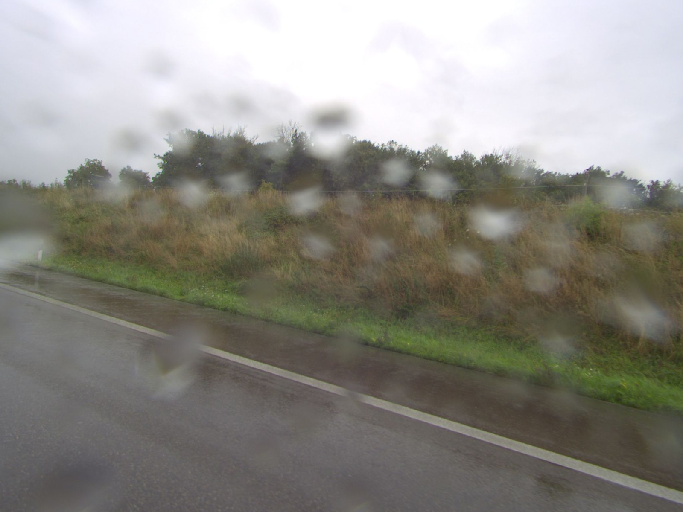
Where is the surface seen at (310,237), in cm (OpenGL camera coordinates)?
(-128, 75, -1768)

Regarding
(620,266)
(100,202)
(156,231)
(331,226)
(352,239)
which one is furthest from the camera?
(100,202)

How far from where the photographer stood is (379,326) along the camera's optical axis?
1138cm

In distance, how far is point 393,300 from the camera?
41.4 ft

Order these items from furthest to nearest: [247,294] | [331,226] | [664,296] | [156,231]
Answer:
[156,231] > [331,226] > [247,294] > [664,296]

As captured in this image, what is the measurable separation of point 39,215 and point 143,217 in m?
10.1

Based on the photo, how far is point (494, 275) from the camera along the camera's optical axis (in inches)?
502

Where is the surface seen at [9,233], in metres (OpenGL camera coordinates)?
(-21.28, 1.41, -26.67)

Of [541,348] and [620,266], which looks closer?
[541,348]

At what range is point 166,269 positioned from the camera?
1762 centimetres

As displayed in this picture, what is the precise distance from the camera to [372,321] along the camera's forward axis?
11768mm

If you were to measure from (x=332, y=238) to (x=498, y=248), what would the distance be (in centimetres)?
683

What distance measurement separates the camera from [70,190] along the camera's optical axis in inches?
1326

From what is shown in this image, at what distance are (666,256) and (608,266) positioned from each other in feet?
8.85

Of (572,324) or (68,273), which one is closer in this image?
(572,324)

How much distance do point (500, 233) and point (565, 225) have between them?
2811mm

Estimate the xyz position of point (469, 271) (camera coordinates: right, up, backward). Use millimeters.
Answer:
(3844, -443, -12731)

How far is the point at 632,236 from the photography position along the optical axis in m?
13.3

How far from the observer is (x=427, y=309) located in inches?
463

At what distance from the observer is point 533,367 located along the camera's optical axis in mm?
7958

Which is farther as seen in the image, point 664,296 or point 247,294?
point 247,294

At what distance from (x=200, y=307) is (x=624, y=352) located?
10.7 m

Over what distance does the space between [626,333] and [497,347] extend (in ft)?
9.73
